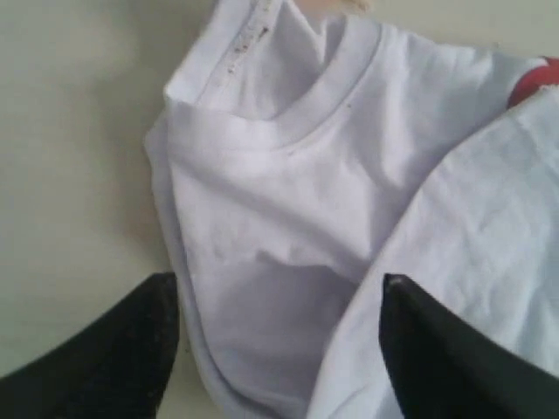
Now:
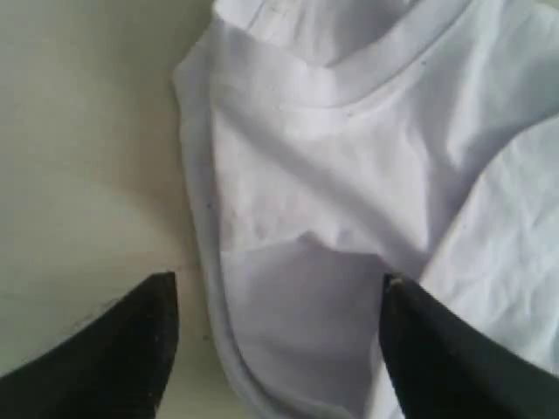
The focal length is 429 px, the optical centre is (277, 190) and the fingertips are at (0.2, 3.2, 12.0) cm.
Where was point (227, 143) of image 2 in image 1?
[182, 187]
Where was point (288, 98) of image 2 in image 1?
[229, 147]
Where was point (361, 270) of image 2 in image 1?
[316, 281]
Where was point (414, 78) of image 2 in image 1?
[344, 118]
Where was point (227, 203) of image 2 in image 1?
[187, 234]
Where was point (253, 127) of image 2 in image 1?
[202, 173]
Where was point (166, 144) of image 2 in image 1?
[144, 195]
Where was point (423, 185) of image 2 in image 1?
[365, 204]
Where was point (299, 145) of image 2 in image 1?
[243, 182]
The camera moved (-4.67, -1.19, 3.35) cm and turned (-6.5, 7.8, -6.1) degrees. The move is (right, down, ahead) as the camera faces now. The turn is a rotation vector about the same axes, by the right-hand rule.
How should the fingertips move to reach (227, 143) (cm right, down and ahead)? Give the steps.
Same point in image 1: (182, 187)
Lens distortion: small
Without the rotation = (182, 187) rotated by (6.5, -7.8, 6.1) degrees = (121, 123)
Parallax in x = 121 - 227 = -106 px
Pixels from centre = 121 - 277 = -156 px
Depth = (focal length * move right - pixels from centre * move ahead) / parallax = (429 * (-4.67) - (-156) * 3.35) / (-106) = (-2003.43 - (-522.6)) / (-106) = -1480.83 / (-106) = 14.0 cm
Right of the camera = (x - centre x) * depth / focal length = (227 - 277) * 14.0 / 429 = -1.6 cm
Down from the camera = (y - centre y) * depth / focal length = (143 - 190) * 14.0 / 429 = -1.5 cm
Offset = (right, down, depth) - fingertips = (-1.6, -1.5, 14.0) - (0.2, 3.2, 12.0) = (-1.8, -4.7, 2.0) cm
Between the fingers? no
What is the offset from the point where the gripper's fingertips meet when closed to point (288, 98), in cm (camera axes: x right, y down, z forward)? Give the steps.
Same point in image 1: (229, 147)
Lens distortion: small
Without the rotation = (229, 147) rotated by (6.5, -7.8, 6.1) degrees = (175, 87)
Parallax in x = 175 - 288 = -113 px
Pixels from centre = 175 - 277 = -102 px
Depth = (focal length * move right - pixels from centre * move ahead) / parallax = (429 * (-4.67) - (-102) * 3.35) / (-113) = (-2003.43 - (-341.7)) / (-113) = -1661.73 / (-113) = 14.7 cm
Right of the camera = (x - centre x) * depth / focal length = (288 - 277) * 14.7 / 429 = 0.4 cm
Down from the camera = (y - centre y) * depth / focal length = (98 - 190) * 14.7 / 429 = -3.2 cm
Offset = (right, down, depth) - fingertips = (0.4, -3.2, 14.7) - (0.2, 3.2, 12.0) = (0.2, -6.4, 2.7) cm
Between the fingers? no
